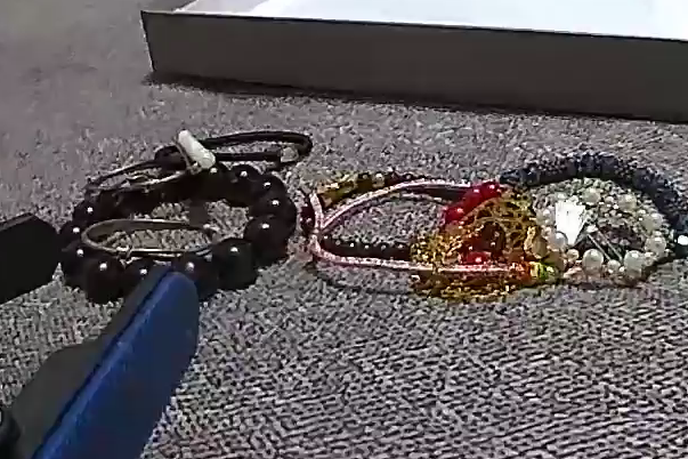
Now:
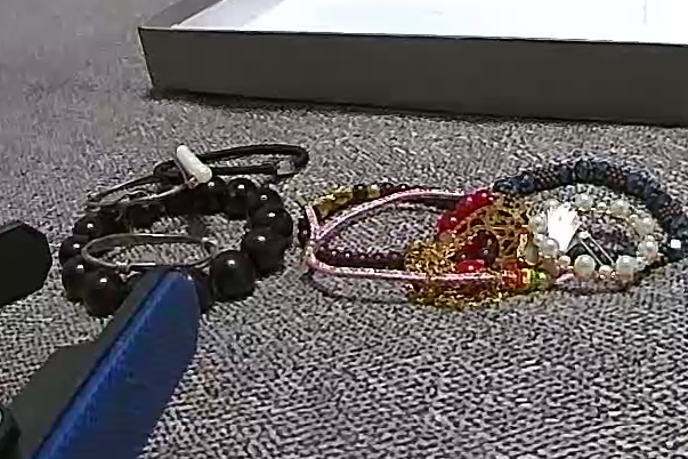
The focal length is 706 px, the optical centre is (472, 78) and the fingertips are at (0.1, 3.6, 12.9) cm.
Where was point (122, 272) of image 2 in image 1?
[122, 257]
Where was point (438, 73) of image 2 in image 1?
[443, 63]
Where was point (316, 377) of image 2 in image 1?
[321, 368]
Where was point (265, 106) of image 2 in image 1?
[267, 92]
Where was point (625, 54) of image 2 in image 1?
[632, 48]
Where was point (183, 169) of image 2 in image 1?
[185, 154]
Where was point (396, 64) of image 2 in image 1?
[401, 53]
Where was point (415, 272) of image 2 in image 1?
[422, 263]
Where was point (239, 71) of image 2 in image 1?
[242, 56]
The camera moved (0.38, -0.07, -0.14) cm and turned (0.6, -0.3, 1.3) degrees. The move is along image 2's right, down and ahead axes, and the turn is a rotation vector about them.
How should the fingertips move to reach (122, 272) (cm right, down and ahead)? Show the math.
Match in image 1: (122, 257)
Lens distortion: too large to triangulate
Depth by eye ≈ 19.3 cm
Right of the camera ≈ -10.8 cm
Down from the camera ≈ 6.0 cm
Offset = (right, down, depth) - fingertips = (-10.8, 6.0, 19.3) - (0.1, 3.6, 12.9) = (-10.9, 2.4, 6.4) cm
Between the fingers? no
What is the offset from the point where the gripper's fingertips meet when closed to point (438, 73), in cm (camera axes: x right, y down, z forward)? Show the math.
Match in image 1: (443, 63)
Lens distortion: small
Without the rotation = (443, 63) rotated by (-0.6, 0.3, -1.3) degrees = (446, 71)
Parallax in x = 446 - 438 = 8 px, too small to triangulate
Depth by eye ≈ 30.4 cm
Right of the camera = (x - centre x) × depth / focal length = (438 - 472) × 30.4 / 706 = -1.5 cm
Down from the camera = (y - centre y) × depth / focal length = (73 - 78) × 30.4 / 706 = -0.2 cm
Offset = (right, down, depth) - fingertips = (-1.5, -0.2, 30.4) - (0.1, 3.6, 12.9) = (-1.6, -3.8, 17.5) cm
Between the fingers? no
